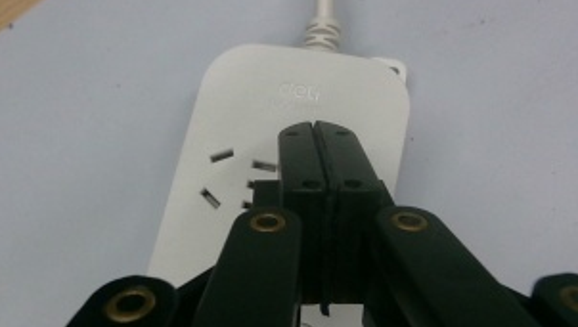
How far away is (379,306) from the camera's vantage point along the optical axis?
0.248ft

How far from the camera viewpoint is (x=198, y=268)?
13.0 centimetres

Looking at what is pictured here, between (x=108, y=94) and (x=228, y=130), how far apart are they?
8.0cm

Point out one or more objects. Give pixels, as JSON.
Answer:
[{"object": "white power strip", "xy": [299, 119]}]

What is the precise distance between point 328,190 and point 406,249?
0.069ft

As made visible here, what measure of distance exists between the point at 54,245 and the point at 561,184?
0.647 feet

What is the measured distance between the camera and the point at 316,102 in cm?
13.4

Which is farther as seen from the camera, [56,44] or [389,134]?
[56,44]

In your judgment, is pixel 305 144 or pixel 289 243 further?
pixel 305 144

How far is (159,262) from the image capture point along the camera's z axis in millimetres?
133

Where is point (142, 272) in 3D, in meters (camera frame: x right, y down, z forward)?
(-0.058, 0.043, 0.162)

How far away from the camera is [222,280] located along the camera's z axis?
6.0 cm

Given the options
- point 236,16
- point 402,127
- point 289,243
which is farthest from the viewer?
point 236,16

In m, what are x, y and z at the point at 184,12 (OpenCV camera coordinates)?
(-0.047, -0.068, 0.188)

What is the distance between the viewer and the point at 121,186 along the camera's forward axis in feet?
0.568

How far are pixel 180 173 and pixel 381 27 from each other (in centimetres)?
9.8

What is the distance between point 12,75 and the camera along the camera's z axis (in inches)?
7.83

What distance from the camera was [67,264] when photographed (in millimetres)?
169
